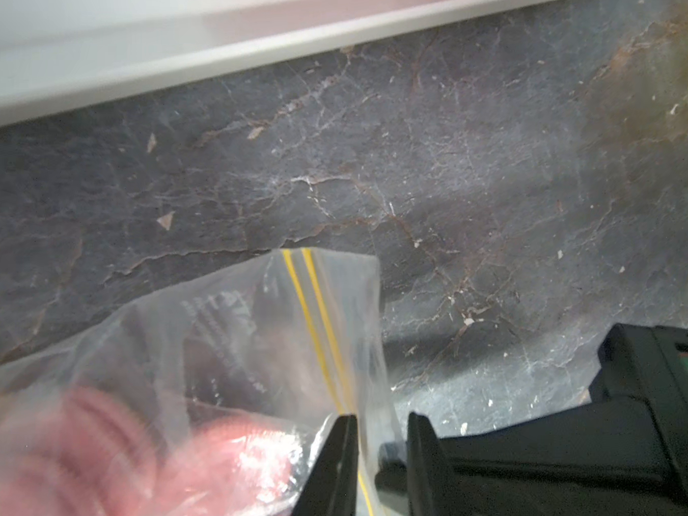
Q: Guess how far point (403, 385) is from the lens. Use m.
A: About 0.161 m
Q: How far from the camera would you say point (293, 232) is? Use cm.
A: About 13.6 cm
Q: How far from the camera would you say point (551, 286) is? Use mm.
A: About 176 mm
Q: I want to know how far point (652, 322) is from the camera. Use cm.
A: About 20.5 cm
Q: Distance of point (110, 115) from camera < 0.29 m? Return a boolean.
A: True
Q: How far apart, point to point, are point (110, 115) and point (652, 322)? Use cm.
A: About 30.1 cm
